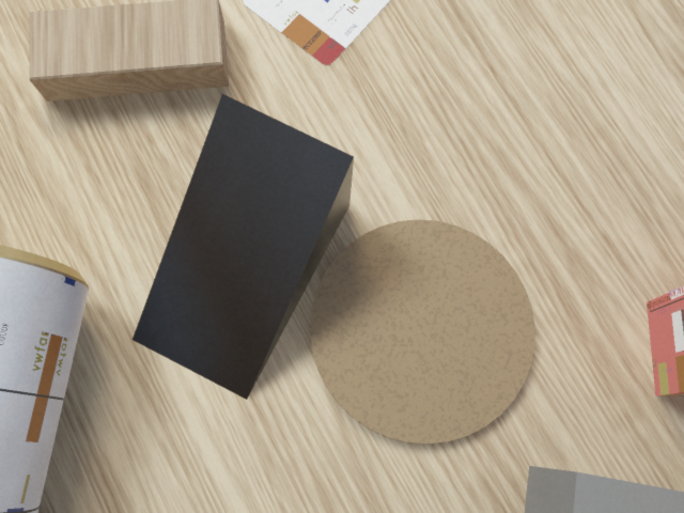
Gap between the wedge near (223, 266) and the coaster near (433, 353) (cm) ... 0.5
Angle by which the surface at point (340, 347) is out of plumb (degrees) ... 90
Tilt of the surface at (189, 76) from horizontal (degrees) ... 90
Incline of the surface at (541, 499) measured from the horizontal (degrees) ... 90
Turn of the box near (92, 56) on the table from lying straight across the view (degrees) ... 6
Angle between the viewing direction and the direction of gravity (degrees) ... 14
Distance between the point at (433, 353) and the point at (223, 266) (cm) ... 9.4
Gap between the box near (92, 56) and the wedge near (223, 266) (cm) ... 3.3
